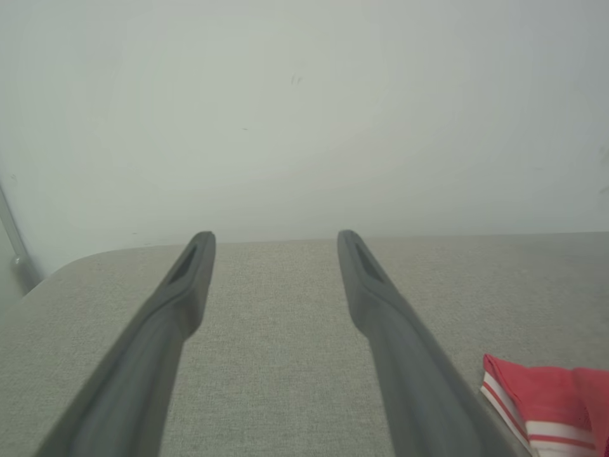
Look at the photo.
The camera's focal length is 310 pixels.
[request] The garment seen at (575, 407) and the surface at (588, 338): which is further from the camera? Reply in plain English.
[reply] For the garment seen at (575, 407) versus the surface at (588, 338), the deeper object is the surface at (588, 338).
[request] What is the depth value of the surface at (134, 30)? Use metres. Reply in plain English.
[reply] The surface at (134, 30) sits 0.528 metres from the camera.
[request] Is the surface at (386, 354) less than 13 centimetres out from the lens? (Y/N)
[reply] Y
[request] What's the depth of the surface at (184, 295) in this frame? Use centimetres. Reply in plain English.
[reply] The depth of the surface at (184, 295) is 7.6 centimetres.
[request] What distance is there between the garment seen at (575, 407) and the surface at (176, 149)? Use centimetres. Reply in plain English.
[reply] The straight-line distance between the garment seen at (575, 407) and the surface at (176, 149) is 68.0 centimetres.
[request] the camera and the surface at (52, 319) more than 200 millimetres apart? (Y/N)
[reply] Y
